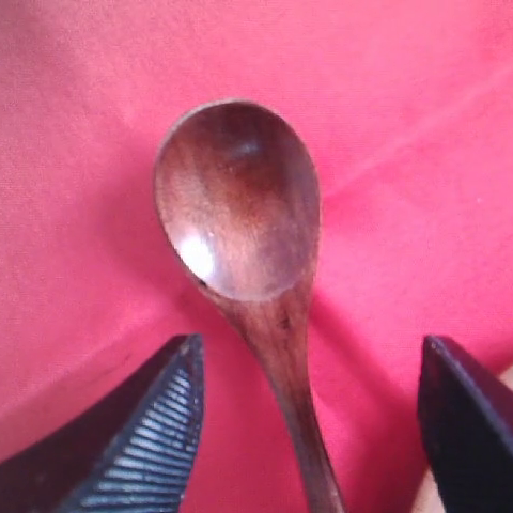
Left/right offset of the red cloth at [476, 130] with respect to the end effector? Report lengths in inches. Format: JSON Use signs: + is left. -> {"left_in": -1.7}
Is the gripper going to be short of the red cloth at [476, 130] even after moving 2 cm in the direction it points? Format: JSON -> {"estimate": true}
